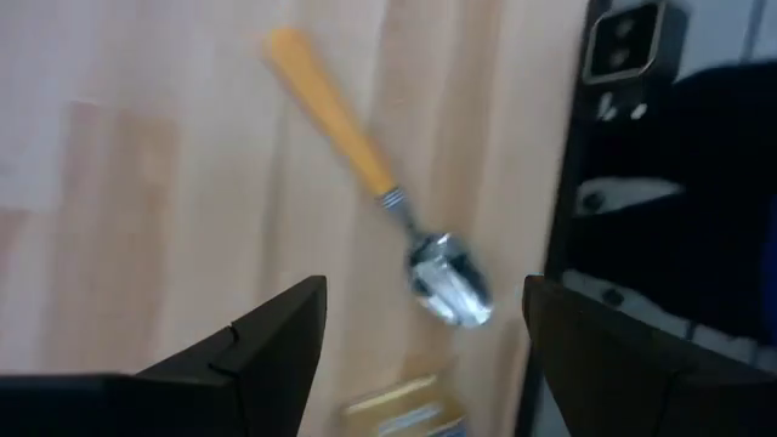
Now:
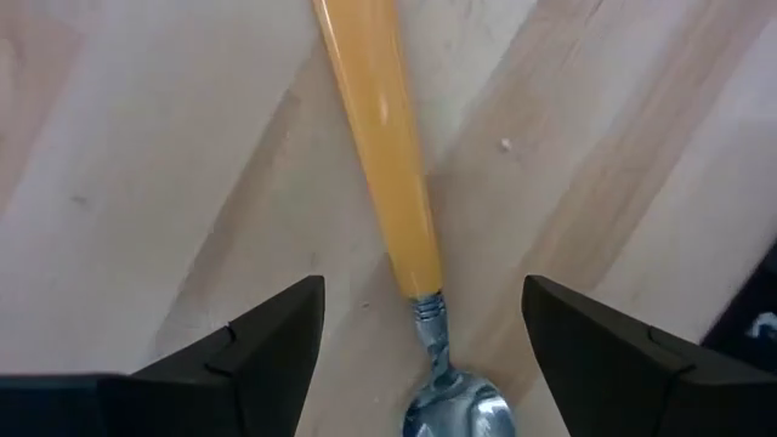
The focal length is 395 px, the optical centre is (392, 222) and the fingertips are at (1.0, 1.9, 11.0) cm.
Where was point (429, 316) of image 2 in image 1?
[394, 203]
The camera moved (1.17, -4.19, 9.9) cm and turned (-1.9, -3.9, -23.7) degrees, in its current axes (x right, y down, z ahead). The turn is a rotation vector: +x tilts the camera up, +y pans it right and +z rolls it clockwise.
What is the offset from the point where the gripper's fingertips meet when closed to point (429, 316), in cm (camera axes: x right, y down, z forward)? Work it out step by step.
In image 1: (394, 203)
Lens distortion: small
Without the rotation = (394, 203) rotated by (1.9, 3.9, 23.7) degrees = (430, 198)
Shift in y = 198 - 316 = -118 px
Pixels from centre = 198 - 222 = -24 px
Depth = (focal length × move down - pixels from centre × move ahead) / shift = (395 × (-4.19) - (-24) × 9.9) / (-118) = (-1655.05 - (-237.6)) / (-118) = -1417.45 / (-118) = 12.0 cm
Right of the camera = (x - centre x) × depth / focal length = (429 - 392) × 12.0 / 395 = 1.1 cm
Down from the camera = (y - centre y) × depth / focal length = (316 - 222) × 12.0 / 395 = 2.9 cm
From the fingertips = (right, down, depth) - fingertips = (1.1, 2.9, 12.0) - (1.0, 1.9, 11.0) = (0.1, 1.0, 1.0) cm
If I closed now, would that point be between the fingertips? maybe
